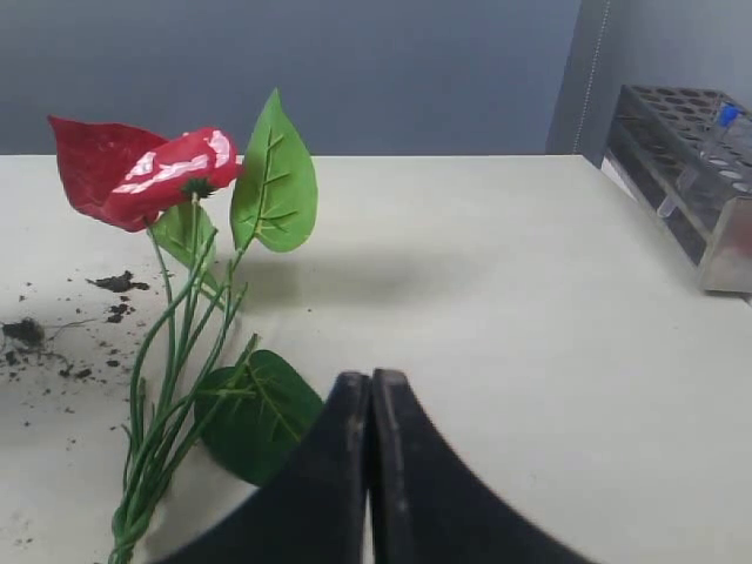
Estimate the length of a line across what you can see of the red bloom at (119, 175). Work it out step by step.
Actual size ≈ 13.0 cm
Opposite edges: (60, 171), (228, 183)
Size in pixels = √((228 − 60)² + (183 − 171)²) = 168 px
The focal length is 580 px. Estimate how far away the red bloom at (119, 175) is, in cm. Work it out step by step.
Distance = focal length × actual size / size in pixels = 580 × 13.0 / 168 = 44.9 cm
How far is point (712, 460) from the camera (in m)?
0.352
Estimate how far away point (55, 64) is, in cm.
86.6
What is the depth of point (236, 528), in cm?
6.5
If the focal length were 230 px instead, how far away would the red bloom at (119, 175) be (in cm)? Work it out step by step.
Distance = focal length × actual size / size in pixels = 230 × 13.0 / 168 = 17.8 cm
